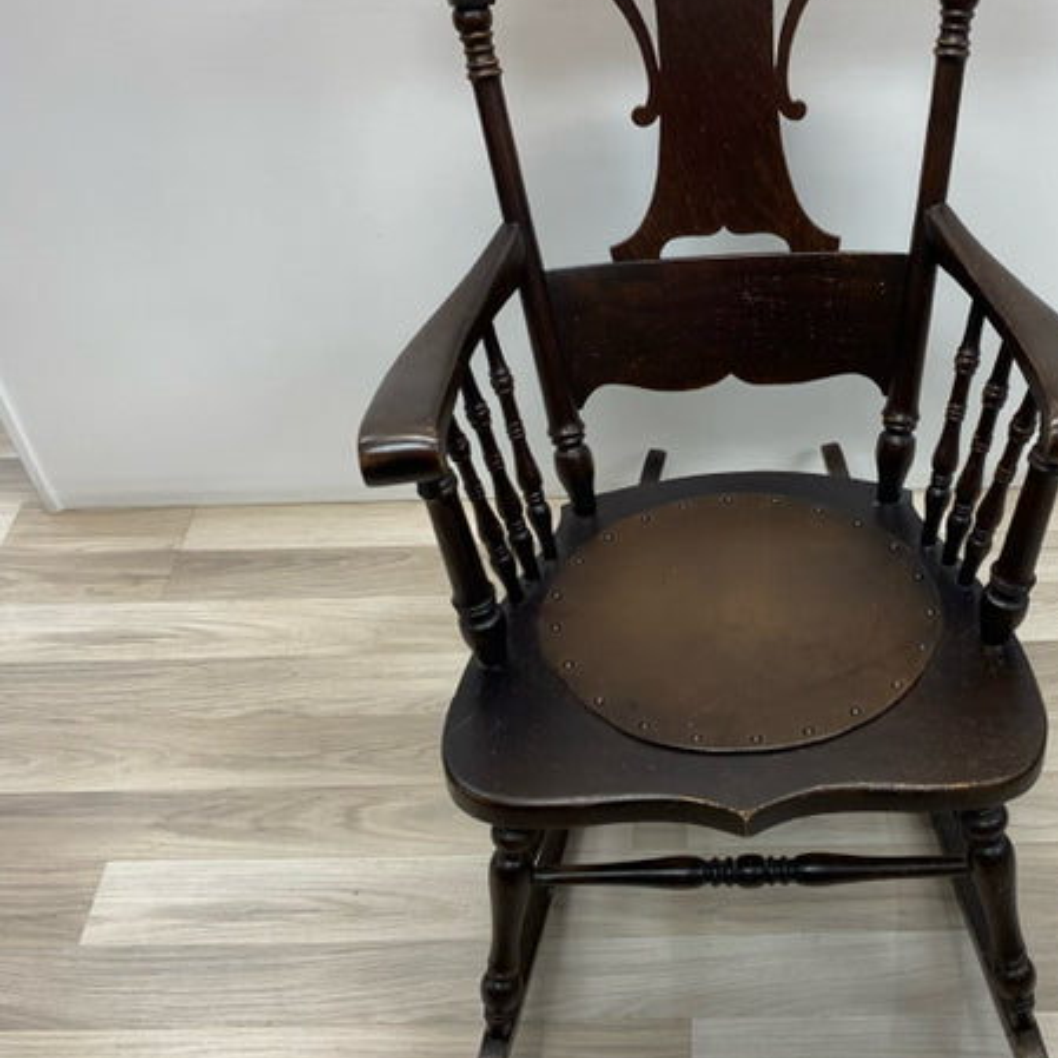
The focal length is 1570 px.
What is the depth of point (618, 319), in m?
1.53
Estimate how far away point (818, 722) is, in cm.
132.3
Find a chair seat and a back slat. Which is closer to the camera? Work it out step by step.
Chair seat: pixel (741, 670), depth: about 136.8 cm
Back slat: pixel (731, 321), depth: about 153.6 cm
Compare the depths: 136.8 < 153.6
Answer: chair seat
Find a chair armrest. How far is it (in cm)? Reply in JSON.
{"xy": [1040, 352], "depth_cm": 124.9}
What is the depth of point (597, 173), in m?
1.80
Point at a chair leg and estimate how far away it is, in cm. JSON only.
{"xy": [997, 931], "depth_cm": 146.0}
